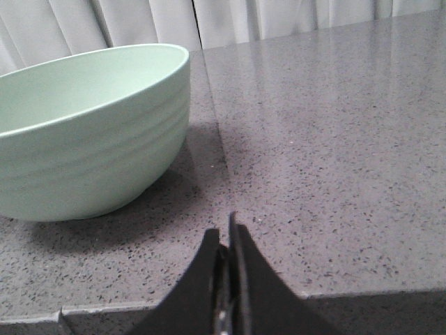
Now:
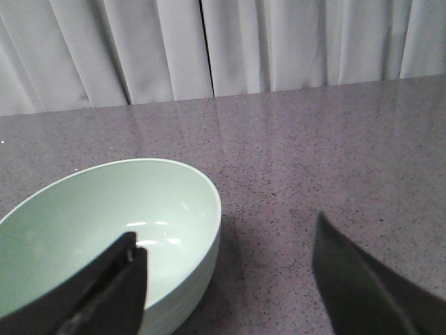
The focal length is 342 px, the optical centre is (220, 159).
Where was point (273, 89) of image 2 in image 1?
[262, 37]
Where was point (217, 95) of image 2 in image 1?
[205, 48]
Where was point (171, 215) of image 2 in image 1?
hidden
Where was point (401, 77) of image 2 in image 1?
[393, 15]
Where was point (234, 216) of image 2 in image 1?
[217, 121]
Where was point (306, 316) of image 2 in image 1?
[291, 180]
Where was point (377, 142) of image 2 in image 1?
[370, 58]
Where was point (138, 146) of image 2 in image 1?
hidden
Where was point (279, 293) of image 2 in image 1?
[262, 167]
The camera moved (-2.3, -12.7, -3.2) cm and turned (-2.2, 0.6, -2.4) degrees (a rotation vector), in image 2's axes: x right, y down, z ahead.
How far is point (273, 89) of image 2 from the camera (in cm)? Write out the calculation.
Same point in image 1: (262, 37)
Lens distortion: small
Without the rotation = (262, 37) rotated by (2.2, -0.6, 2.4) degrees = (264, 24)
Parallax in y = 24 − 89 = -65 px
Pixels from centre = 24 − 159 = -135 px
Depth = (focal length × move down − pixels from centre × move ahead) ÷ parallax = (342 × (-12.7) − (-135) × (-3.2)) ÷ (-65) = (-4343.4 − 432) ÷ (-65) = -4775.4 ÷ (-65) = 73.5 cm
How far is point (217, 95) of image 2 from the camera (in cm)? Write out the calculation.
Same point in image 1: (205, 48)
Lens distortion: small
Without the rotation = (205, 48) rotated by (2.2, -0.6, 2.4) degrees = (206, 33)
Parallax in y = 33 − 95 = -62 px
Pixels from centre = 33 − 159 = -126 px
Depth = (focal length × move down − pixels from centre × move ahead) ÷ parallax = (342 × (-12.7) − (-126) × (-3.2)) ÷ (-62) = (-4343.4 − 403.2) ÷ (-62) = -4746.6 ÷ (-62) = 76.6 cm
